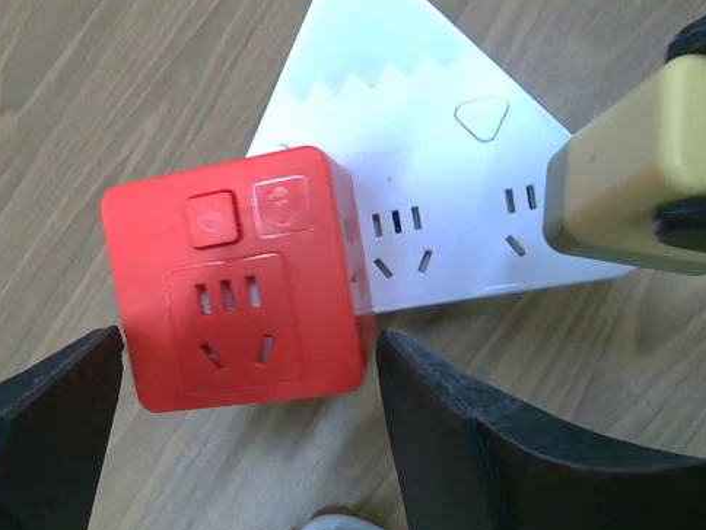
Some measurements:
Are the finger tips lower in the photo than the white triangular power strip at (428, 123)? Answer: Yes.
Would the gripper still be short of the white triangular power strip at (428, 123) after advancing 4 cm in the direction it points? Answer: yes
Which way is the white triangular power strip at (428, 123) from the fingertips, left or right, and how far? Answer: About 5.6 cm to the right.
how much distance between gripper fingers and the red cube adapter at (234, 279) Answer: 2.0 cm from the fingertips.
